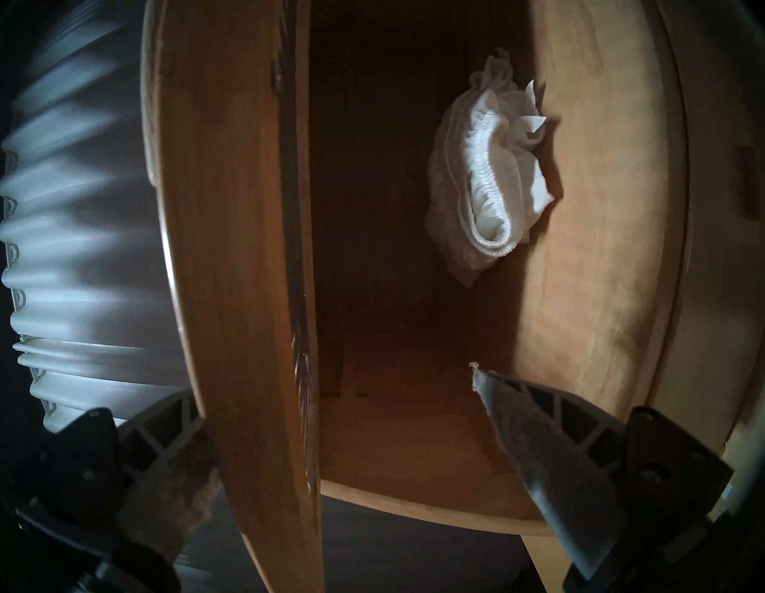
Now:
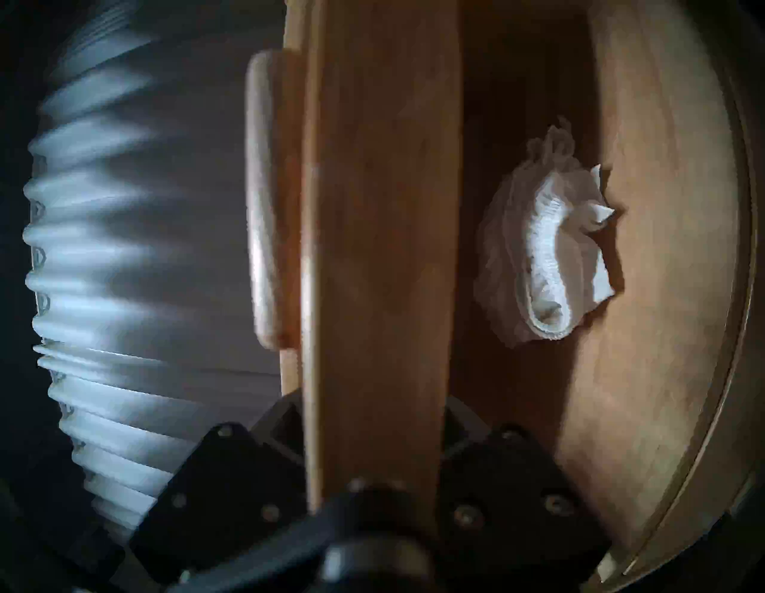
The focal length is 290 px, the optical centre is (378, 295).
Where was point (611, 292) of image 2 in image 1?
[550, 199]
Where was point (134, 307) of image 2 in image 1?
[107, 294]
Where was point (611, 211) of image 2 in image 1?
[543, 119]
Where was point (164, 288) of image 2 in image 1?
[134, 272]
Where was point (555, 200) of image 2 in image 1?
[488, 113]
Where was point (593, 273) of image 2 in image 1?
[530, 182]
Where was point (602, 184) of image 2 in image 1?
[537, 101]
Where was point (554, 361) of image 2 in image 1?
[508, 290]
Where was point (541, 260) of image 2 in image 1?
[479, 172]
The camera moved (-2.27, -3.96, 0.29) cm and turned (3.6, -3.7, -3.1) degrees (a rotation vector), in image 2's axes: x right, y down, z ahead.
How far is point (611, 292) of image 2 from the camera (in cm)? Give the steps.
Same point in image 1: (550, 199)
Lens distortion: too large to triangulate
Depth ≈ 15.6 cm
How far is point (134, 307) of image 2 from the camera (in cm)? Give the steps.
Same point in image 1: (107, 294)
Lens distortion: too large to triangulate
Depth ≈ 99.9 cm
